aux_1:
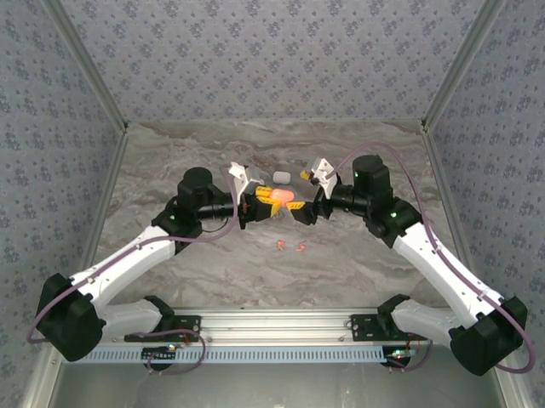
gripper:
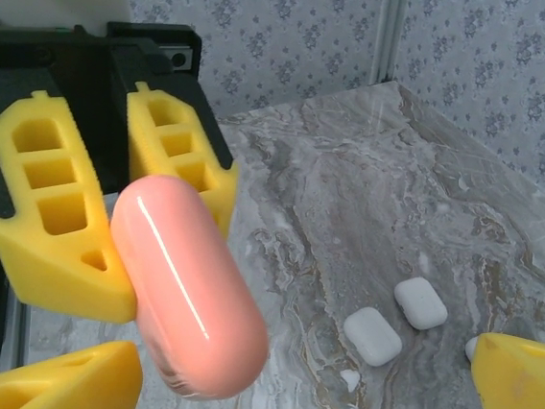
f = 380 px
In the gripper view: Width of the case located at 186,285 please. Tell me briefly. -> Roughly 0.026m.
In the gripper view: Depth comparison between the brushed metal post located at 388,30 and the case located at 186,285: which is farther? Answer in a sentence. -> The more distant is the brushed metal post.
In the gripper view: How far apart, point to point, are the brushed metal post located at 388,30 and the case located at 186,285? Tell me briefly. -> About 0.850m apart.
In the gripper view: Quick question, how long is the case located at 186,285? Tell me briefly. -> Probably 0.053m.
